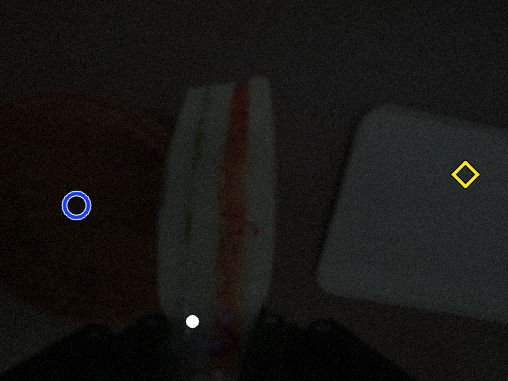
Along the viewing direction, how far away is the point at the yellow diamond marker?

40.1 cm.

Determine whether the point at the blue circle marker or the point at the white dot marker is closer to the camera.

The point at the white dot marker.

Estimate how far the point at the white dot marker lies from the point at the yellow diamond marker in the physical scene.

41.8 cm.

